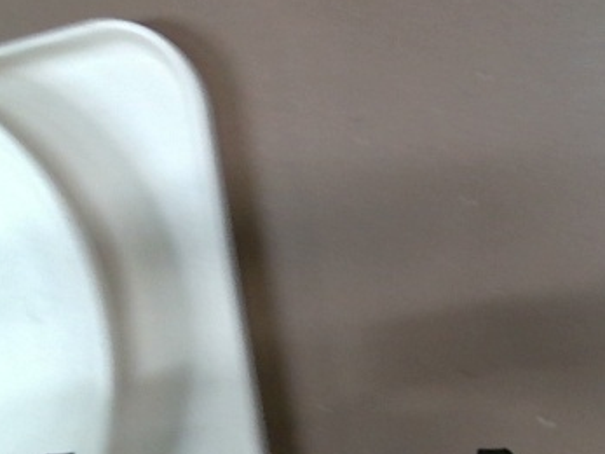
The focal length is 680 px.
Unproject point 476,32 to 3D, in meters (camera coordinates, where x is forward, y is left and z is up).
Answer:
(0.198, -0.052, 0.058)

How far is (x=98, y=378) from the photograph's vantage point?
0.814 feet

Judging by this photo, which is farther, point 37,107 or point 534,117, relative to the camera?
point 37,107

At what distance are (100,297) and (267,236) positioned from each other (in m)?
0.07

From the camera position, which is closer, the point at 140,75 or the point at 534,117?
the point at 534,117

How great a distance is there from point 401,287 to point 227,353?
0.06 meters

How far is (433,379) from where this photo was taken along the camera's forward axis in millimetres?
214

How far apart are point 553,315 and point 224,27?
139 mm

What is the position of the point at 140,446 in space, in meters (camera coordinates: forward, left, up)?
(0.246, 0.058, -0.079)

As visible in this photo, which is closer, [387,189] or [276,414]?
[387,189]

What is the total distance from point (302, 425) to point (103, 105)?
128 millimetres

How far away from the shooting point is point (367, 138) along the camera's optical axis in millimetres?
212

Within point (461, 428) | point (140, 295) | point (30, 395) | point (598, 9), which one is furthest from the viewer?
point (30, 395)

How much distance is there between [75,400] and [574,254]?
183 millimetres

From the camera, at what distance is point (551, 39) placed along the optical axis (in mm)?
192

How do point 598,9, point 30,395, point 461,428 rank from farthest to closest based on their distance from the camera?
1. point 30,395
2. point 461,428
3. point 598,9

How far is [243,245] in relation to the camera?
228mm

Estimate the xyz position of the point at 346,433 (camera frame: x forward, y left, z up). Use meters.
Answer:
(0.225, -0.015, -0.069)

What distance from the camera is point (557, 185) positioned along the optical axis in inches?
7.72

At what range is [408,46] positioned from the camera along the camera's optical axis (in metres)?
0.20

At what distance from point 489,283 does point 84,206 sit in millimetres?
141

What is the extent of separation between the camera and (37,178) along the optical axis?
0.24 metres

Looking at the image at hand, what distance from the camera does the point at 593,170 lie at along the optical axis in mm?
193
